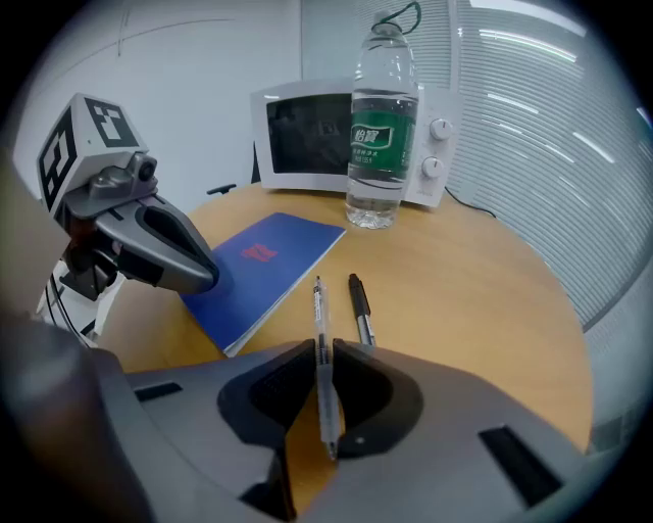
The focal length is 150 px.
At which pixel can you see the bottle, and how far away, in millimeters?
(382, 133), 143 millimeters

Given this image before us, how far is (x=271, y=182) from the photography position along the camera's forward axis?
35.2cm

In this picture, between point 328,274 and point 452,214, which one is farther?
point 452,214

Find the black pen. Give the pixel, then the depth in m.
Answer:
(358,307), 0.127 m

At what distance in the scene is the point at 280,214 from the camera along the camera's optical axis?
0.277m

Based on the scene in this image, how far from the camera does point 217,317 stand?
0.120 meters

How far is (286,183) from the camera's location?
1.134ft

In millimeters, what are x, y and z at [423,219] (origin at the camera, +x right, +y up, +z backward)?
(196, 90, -274)

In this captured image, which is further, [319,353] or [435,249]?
[435,249]

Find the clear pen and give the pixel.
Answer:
(319, 307)

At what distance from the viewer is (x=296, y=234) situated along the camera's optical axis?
0.723ft

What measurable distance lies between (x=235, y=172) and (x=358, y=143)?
1336mm

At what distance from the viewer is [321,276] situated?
162 mm

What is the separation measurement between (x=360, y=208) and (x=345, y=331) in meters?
0.176

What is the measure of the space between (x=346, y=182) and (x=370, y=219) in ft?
0.456

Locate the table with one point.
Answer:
(480, 296)

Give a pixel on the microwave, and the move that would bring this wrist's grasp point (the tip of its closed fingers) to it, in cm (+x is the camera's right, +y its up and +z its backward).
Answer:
(305, 138), offset (-3.7, 31.4, -16.2)

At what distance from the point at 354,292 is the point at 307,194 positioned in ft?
1.022

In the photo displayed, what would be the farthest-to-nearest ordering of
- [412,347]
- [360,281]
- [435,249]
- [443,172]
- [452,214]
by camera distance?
[452,214] → [443,172] → [435,249] → [360,281] → [412,347]

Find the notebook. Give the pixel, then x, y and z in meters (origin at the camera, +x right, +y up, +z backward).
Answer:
[261, 271], at (-0.073, -0.009, -0.165)

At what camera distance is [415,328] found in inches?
4.56

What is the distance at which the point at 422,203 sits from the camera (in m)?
0.287

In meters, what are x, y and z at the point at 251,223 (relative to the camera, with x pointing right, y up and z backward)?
(-0.135, 0.073, -0.257)
